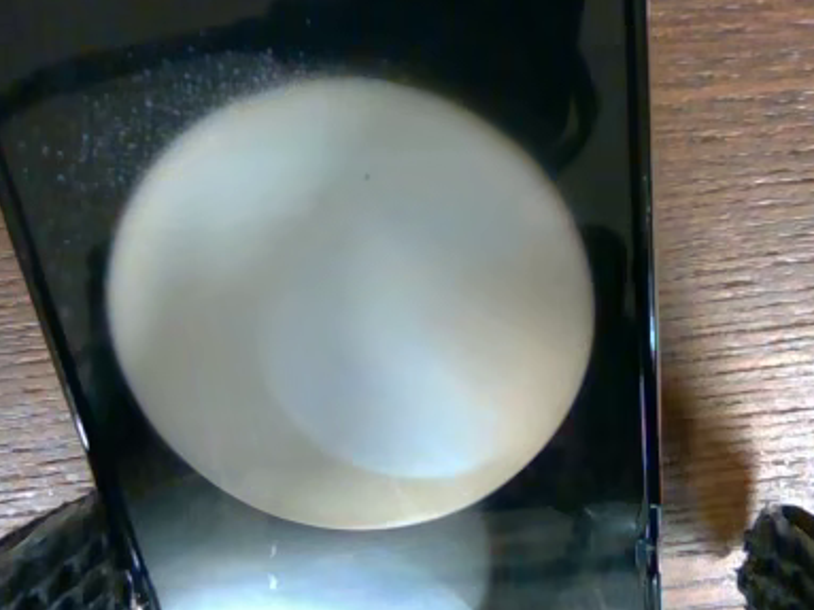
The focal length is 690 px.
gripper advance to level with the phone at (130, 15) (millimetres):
13
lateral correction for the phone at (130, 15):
left
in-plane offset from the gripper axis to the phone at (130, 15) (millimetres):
left 36, then up 66
